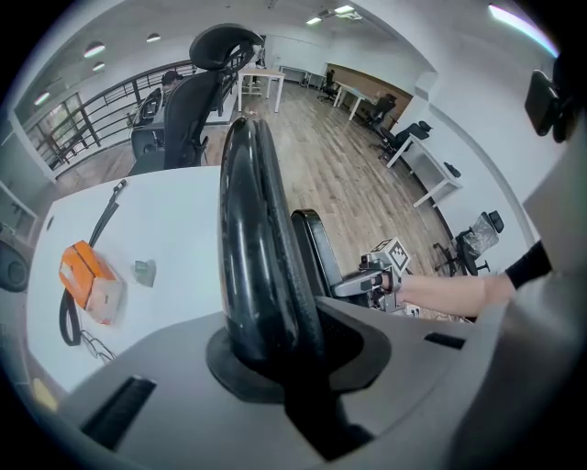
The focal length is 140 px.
<question>closer one? the point at [288, 143] / the point at [207, 182]</question>
<answer>point at [207, 182]</answer>
<question>the depth at the point at [389, 117], in feet? Just the number.</question>
<answer>8.2</answer>
<question>Which has the larger distance to the camera, the point at [417, 191] or the point at [371, 112]?</question>
<answer>point at [371, 112]</answer>
<question>Need to know if the point at [345, 135] is further from the camera than the point at [290, 157]. Yes or no?</question>
<answer>Yes.</answer>
